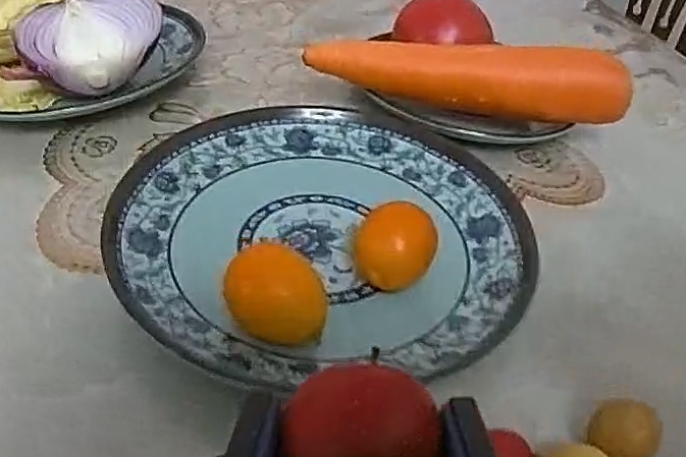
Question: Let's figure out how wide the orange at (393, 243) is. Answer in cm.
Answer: Approx. 3.0 centimeters

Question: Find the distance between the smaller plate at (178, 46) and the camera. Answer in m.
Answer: Approx. 0.380 meters

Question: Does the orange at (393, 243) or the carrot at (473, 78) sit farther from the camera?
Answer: The carrot

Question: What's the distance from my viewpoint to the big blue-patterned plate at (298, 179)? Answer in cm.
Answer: Approx. 29.0 centimeters

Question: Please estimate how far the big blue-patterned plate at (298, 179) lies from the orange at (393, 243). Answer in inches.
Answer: Approx. 3.2 inches

